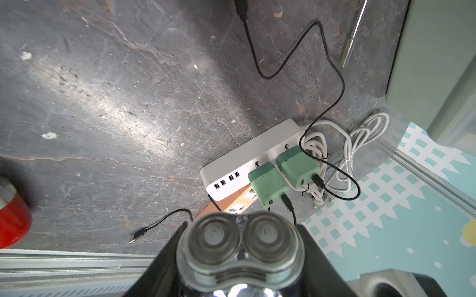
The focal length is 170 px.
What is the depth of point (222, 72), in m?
0.166
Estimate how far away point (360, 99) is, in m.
0.307
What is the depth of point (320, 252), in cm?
7.2
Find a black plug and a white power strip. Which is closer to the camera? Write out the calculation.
Black plug: at (243, 12), depth: about 12.8 cm
White power strip: at (223, 174), depth: about 22.0 cm
Comparison: 12.8 < 22.0
Answer: black plug
